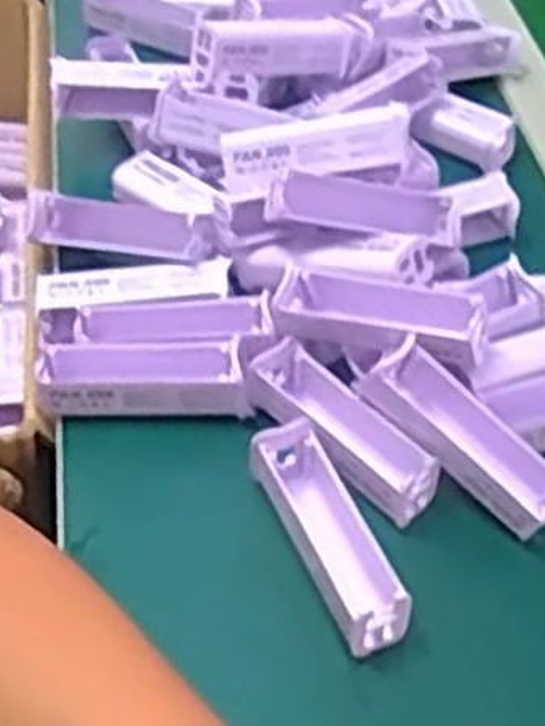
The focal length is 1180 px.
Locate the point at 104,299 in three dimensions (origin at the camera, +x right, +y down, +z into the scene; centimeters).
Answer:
(-8.6, -3.3, 60.9)

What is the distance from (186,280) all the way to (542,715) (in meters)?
0.269

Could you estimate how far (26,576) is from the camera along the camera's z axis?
1.386 ft

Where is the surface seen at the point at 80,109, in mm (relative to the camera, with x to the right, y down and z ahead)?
(-115, -152, 697)

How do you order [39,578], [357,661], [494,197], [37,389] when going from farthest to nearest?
[494,197], [37,389], [357,661], [39,578]

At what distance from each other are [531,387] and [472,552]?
0.274 ft

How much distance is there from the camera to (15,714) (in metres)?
0.395

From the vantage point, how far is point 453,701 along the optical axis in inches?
19.34

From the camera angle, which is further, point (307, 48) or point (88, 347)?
point (307, 48)

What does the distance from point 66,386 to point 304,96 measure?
0.887ft

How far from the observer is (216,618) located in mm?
525

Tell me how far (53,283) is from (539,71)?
0.373m

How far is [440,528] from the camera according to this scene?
0.546m

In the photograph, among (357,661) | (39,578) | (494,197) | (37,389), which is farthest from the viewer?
(494,197)

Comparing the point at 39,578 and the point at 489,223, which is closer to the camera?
the point at 39,578

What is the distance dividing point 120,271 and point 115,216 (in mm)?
42

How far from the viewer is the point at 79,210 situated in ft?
2.139

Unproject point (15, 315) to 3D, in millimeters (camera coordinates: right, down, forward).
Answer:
(-171, -32, 786)

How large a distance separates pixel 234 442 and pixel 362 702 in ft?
0.451

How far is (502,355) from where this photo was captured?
0.567m

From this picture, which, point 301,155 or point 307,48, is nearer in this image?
point 301,155

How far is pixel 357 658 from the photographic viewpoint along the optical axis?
0.503m

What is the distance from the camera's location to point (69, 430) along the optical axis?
0.580m
